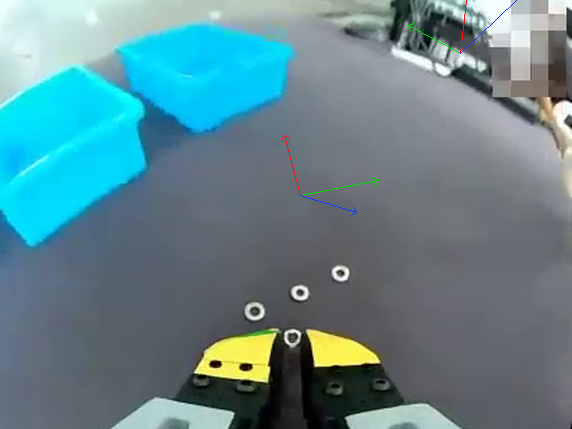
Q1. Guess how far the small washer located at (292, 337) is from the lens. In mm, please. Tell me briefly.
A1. It's roughly 136 mm from the lens.

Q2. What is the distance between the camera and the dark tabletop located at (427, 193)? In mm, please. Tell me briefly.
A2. About 215 mm.

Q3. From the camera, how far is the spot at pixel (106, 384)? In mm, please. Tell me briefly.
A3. 104 mm, roughly.

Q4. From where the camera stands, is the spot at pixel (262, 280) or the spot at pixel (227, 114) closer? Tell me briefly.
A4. The spot at pixel (262, 280) sits closer.

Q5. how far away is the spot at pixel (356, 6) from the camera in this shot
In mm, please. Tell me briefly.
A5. The spot at pixel (356, 6) sits about 879 mm away.

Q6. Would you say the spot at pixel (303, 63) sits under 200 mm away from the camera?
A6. no

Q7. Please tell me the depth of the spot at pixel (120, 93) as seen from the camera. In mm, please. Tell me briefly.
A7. Roughly 175 mm.

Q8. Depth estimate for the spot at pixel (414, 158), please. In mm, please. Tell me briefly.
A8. It's 244 mm away.

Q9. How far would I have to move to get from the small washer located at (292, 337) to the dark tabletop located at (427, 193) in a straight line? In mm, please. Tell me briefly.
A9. Approximately 155 mm.

